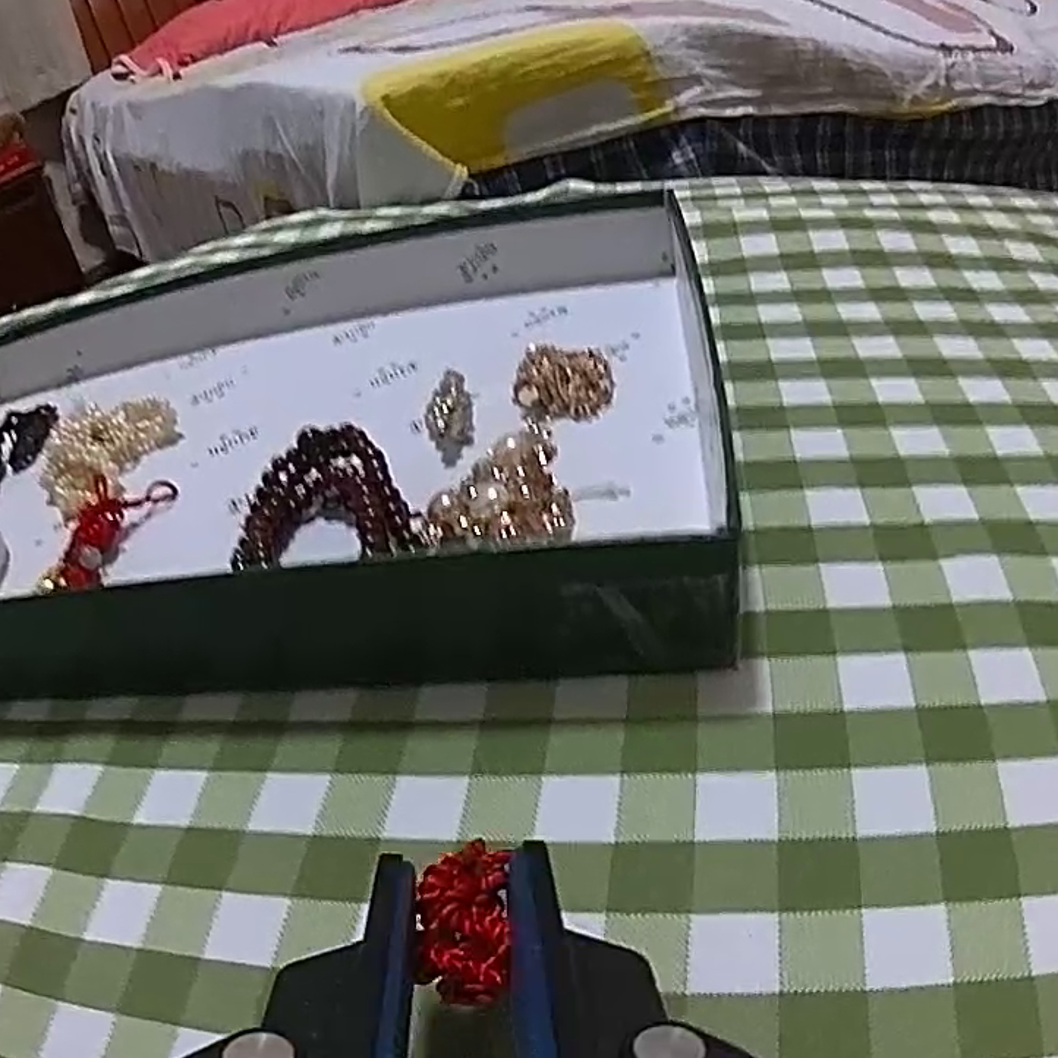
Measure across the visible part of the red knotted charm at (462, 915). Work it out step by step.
Actual size ≈ 2.2 cm
Edges: (461, 1004), (463, 847)
Size in pixels = √((463 − 461)² + (1004 − 847)²) = 157 px
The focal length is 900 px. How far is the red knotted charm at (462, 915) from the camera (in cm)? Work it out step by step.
Distance = focal length × actual size ÷ size in pixels = 900 × 2.2 ÷ 157 = 12.6 cm
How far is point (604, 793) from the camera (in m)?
0.162
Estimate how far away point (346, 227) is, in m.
0.481
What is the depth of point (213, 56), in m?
1.632
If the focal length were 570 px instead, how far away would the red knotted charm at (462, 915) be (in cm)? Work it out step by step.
Distance = focal length × actual size ÷ size in pixels = 570 × 2.2 ÷ 157 = 8.0 cm
